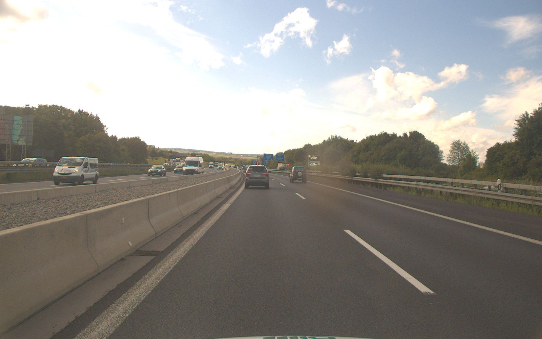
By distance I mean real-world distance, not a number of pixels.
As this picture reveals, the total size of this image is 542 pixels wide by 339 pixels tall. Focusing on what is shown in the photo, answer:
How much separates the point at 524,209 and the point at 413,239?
32.6 ft

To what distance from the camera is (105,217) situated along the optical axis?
733cm

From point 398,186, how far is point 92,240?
31.1m

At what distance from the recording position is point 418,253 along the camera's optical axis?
8598mm

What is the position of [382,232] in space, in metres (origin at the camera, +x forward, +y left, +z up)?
(11.42, -2.69, -1.57)

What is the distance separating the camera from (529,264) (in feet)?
24.5

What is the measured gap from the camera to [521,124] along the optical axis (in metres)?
61.7

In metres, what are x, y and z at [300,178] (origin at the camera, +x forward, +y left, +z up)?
(47.63, -2.58, -1.21)

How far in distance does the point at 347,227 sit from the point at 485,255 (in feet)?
13.7

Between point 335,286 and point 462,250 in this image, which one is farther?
point 462,250

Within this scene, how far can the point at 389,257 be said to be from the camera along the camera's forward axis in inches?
312

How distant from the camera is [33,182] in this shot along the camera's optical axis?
35.9 meters

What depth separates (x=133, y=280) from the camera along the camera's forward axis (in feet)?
20.4

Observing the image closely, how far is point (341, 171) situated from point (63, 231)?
50.5 m

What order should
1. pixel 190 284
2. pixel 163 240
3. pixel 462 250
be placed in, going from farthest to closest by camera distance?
pixel 163 240, pixel 462 250, pixel 190 284

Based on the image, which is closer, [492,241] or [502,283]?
[502,283]

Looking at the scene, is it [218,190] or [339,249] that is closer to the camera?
[339,249]

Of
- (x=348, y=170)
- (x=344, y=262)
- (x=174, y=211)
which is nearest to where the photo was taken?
(x=344, y=262)

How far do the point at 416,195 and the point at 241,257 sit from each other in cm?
2087

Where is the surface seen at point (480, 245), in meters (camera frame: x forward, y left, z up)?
(9.35, -4.20, -1.53)

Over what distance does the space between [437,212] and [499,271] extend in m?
9.73

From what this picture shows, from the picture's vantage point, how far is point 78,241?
625cm

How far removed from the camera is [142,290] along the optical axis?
573 centimetres
